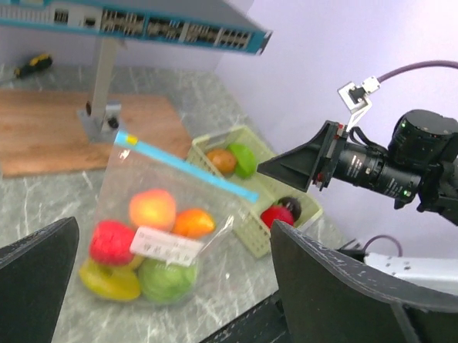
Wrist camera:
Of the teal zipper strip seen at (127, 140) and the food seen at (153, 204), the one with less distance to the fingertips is the teal zipper strip.
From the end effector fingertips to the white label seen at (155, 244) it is 33 cm.
